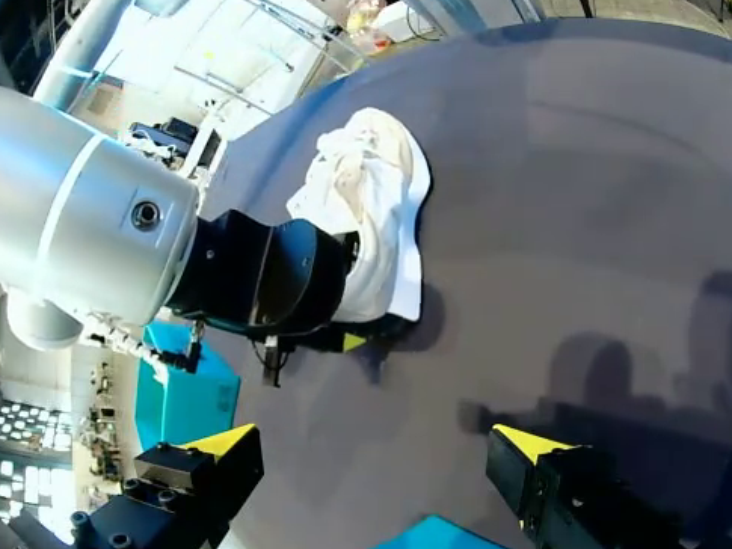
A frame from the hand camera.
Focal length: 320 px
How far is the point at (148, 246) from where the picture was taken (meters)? About 0.127 m
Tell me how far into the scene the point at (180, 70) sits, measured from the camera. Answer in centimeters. About 146.4 cm
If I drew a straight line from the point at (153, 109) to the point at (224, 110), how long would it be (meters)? About 1.496 m
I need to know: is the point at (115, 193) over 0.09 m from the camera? Yes
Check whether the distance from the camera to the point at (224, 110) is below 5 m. Yes
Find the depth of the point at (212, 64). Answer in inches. About 123.6 in
